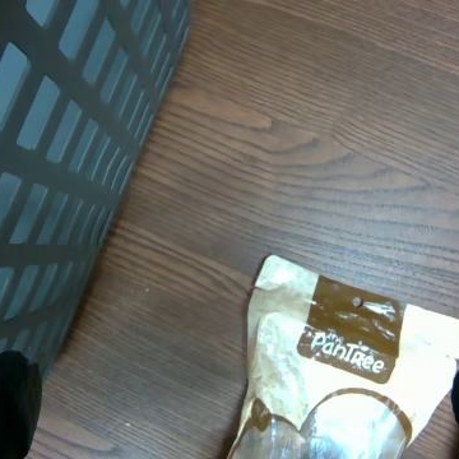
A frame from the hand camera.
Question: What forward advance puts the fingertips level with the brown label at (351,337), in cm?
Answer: 16.6

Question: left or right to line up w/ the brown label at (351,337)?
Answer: right

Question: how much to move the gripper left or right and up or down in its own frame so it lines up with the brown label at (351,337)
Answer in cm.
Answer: 8.7 to the right, then 13.0 down

